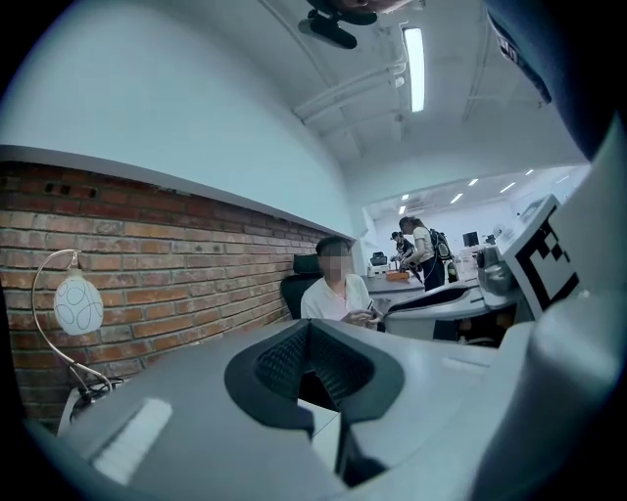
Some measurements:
Pixel <200, 313> sits 19.9 inches from the camera.
Pixel <313, 307> lies at roughly 30.9 inches from the camera.
Of the two, pixel <270, 254> and pixel <359, 160>, the farther is pixel <359, 160>.
